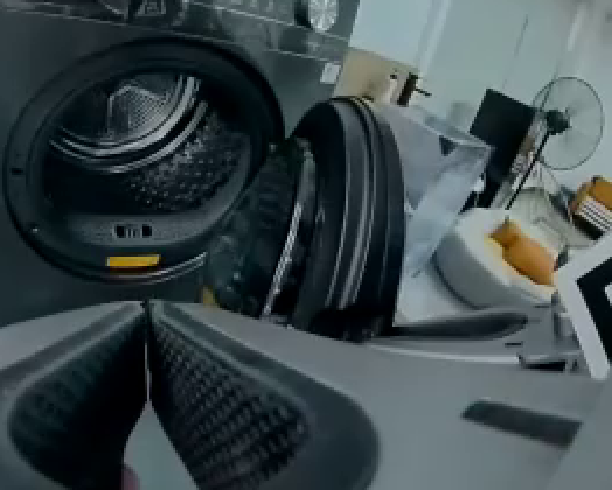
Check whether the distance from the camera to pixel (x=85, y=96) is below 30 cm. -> No.
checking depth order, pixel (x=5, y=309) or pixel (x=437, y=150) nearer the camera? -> Pixel (x=5, y=309).
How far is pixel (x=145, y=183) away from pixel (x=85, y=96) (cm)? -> About 25.4 cm.
